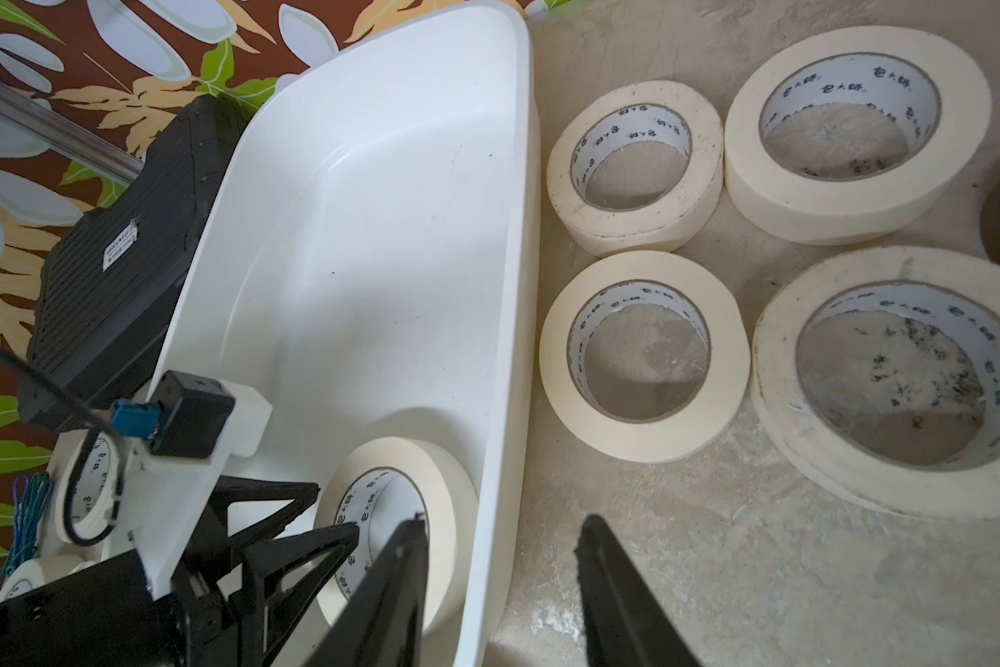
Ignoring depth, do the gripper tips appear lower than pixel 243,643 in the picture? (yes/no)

no

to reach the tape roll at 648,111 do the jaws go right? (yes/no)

yes

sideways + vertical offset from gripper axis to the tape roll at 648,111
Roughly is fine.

4 in to the right; 3 in up

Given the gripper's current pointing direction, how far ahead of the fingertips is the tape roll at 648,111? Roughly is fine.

about 10 in

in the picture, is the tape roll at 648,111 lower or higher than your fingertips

higher

